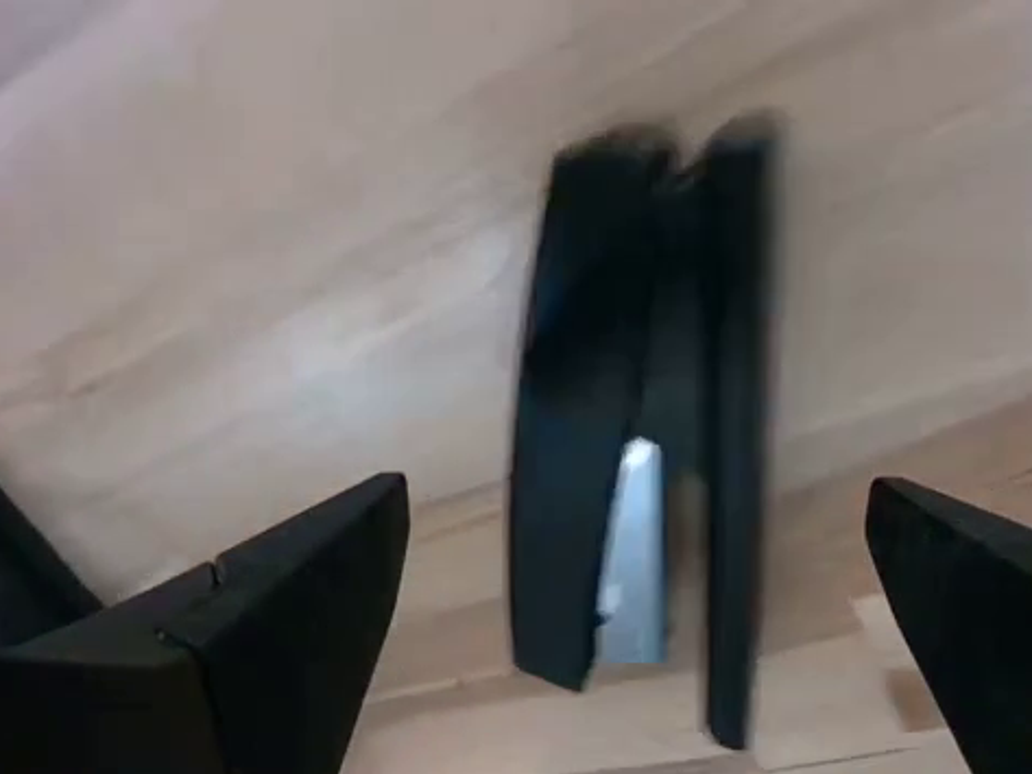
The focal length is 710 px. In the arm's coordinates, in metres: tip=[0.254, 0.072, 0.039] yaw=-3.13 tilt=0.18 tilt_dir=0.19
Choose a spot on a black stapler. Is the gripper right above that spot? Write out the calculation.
Black stapler: pixel (642, 380)
Spot straight below the gripper: (652, 463)
Offset right in the image ~ -0.003 m
Offset up in the image ~ 0.017 m
Image right, in the arm's axes = (cos(yaw), sin(yaw)) = (cos(-3.13), sin(-3.13)) = (-1.000, -0.012)
Image up, in the arm's axes = (-sin(yaw), cos(yaw)) = (0.012, -1.000)
Move = offset right * image right + offset up * image up = -0.003 * (-1.000, -0.012) + 0.017 * (0.012, -1.000) = (0.003, -0.017) m
Goal = tip + move = (0.254, 0.072) + (0.003, -0.017) = (0.257, 0.055) m
Distance to move = sqrt(0.003**2 + (-0.017)**2) = 0.017 m
Lined up (within 0.02 m)? 0.017 < 0.02, so yes
